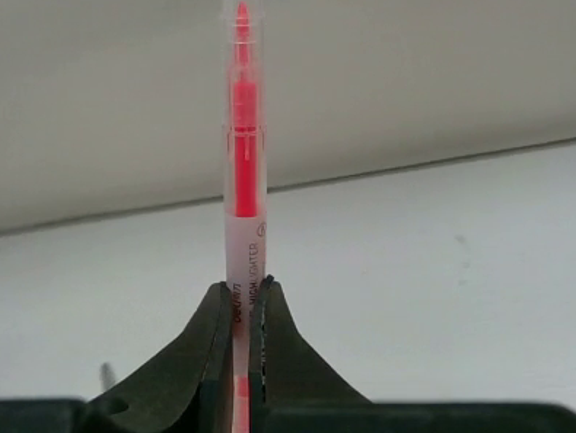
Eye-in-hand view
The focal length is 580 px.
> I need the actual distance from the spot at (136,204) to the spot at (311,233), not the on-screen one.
276 millimeters
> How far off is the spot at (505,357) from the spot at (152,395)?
428 millimeters
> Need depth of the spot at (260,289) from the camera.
135 millimeters
